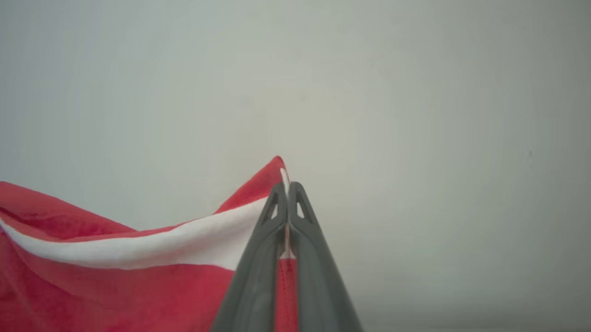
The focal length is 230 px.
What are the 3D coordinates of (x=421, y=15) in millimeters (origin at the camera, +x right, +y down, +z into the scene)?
(197, -267, 344)

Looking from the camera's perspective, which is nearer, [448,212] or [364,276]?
[448,212]

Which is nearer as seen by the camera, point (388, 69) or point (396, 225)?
point (388, 69)

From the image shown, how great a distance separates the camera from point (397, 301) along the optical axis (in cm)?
48.2

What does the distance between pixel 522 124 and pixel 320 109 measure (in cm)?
33.1

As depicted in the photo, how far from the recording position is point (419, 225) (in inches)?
17.11

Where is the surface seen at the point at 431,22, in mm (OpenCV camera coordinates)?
(212, -257, 343)

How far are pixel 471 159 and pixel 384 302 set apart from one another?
0.339m

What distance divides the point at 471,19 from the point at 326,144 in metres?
0.296

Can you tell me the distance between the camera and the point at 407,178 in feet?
1.361

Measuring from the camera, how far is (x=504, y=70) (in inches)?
13.23

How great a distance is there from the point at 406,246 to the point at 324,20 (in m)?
0.447

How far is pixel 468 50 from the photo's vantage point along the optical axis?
341mm

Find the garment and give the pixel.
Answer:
[115,281]

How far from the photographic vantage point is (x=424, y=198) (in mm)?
418

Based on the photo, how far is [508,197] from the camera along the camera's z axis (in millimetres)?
375

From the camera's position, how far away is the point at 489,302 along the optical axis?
44.8cm

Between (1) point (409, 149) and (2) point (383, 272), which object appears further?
(2) point (383, 272)
